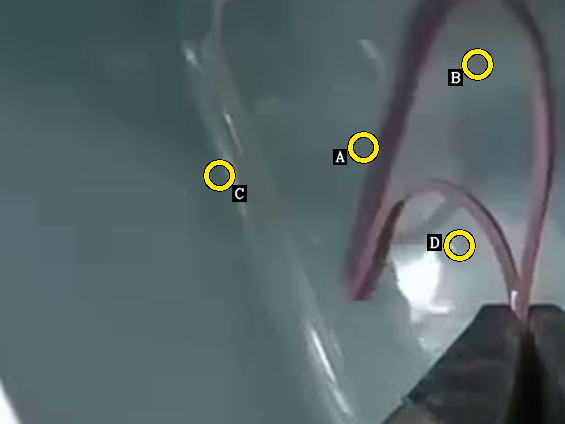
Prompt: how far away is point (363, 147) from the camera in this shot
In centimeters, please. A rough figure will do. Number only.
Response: 15

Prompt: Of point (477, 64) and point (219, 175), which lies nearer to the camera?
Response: point (477, 64)

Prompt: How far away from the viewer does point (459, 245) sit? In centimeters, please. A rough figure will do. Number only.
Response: 14

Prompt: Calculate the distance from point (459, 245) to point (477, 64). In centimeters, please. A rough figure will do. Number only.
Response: 4

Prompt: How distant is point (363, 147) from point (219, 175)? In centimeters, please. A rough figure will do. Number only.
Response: 3

